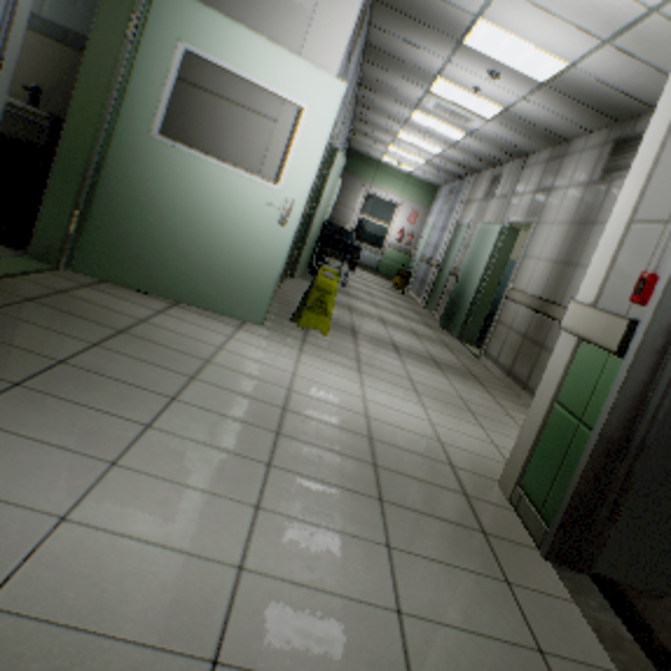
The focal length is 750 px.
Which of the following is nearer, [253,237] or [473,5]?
[253,237]

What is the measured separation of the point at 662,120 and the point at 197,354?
2.96 m

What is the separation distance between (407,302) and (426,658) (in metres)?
15.4

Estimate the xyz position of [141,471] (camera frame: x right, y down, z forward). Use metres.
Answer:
(-0.65, 0.49, 2.74)

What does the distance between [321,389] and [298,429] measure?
1.14 meters

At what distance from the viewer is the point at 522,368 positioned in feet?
28.3

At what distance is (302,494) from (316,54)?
4.38m

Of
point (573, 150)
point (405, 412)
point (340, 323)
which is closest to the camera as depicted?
point (405, 412)

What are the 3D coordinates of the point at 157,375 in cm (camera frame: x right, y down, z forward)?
(-85, 23, 402)

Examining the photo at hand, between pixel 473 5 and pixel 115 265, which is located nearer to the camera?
pixel 115 265

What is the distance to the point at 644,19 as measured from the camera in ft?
18.3

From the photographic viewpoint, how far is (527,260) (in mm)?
10216

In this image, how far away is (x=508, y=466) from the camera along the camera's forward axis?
4.11m

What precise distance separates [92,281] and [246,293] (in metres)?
1.11

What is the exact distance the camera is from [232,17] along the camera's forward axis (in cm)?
637

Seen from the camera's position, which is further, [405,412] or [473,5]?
[473,5]

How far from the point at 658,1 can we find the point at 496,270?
23.5 feet

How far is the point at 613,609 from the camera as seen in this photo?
2849 millimetres

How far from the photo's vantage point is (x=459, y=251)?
629 inches

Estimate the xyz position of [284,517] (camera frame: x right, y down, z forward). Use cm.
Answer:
(-17, 67, 272)

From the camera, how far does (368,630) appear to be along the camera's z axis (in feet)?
6.89

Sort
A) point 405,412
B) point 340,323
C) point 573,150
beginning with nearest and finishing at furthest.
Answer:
point 405,412, point 340,323, point 573,150

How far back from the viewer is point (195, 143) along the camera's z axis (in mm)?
6498
